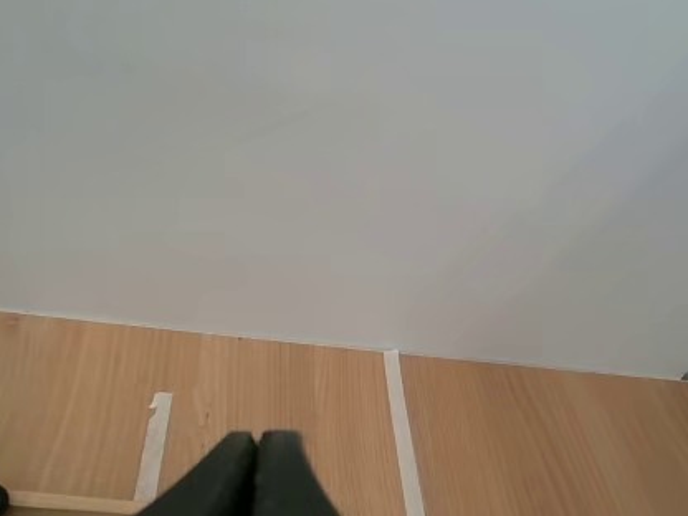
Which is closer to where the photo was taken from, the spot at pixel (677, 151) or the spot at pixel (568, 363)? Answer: the spot at pixel (677, 151)
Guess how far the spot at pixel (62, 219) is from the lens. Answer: approx. 0.400 metres
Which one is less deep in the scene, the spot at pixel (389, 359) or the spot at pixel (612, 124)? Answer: the spot at pixel (612, 124)
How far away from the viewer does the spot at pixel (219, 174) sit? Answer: approx. 0.386 metres
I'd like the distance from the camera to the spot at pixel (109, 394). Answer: approx. 0.412 metres
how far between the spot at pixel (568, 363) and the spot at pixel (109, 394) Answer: approx. 0.350 metres
